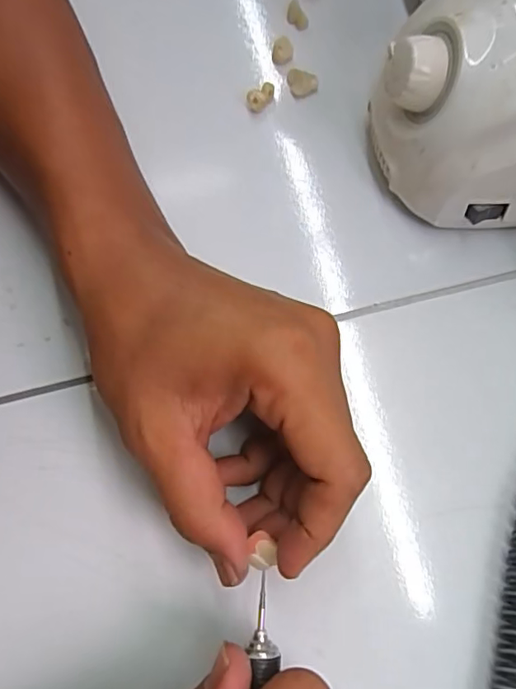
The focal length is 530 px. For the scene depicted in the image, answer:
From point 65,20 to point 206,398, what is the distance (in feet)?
0.677

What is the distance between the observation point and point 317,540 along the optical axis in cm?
18.0

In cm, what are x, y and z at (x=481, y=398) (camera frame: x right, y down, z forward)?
(10.8, 2.7, 24.3)

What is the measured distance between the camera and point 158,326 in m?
0.193

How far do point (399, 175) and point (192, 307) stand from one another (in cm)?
13.4

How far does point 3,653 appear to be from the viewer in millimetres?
224

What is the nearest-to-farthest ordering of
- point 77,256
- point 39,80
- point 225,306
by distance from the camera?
point 225,306, point 77,256, point 39,80

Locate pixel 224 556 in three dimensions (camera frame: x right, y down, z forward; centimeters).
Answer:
(-1.2, 8.1, 19.4)

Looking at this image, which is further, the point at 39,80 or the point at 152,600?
the point at 39,80

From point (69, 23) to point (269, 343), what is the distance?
8.07 inches

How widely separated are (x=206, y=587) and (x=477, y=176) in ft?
0.707

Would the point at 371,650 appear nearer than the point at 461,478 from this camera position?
Yes

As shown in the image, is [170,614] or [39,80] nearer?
[170,614]

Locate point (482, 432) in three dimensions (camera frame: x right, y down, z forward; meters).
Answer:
(0.107, 0.043, 0.237)

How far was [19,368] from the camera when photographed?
271 mm

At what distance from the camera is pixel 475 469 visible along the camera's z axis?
23.1 cm

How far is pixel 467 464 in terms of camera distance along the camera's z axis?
9.16 inches

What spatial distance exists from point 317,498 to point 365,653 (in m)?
0.087

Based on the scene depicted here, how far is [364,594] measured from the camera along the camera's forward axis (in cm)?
21.7

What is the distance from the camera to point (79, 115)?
0.830 ft

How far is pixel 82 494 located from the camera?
0.243m

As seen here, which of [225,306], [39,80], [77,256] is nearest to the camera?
[225,306]

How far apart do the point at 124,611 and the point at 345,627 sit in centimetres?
9.5
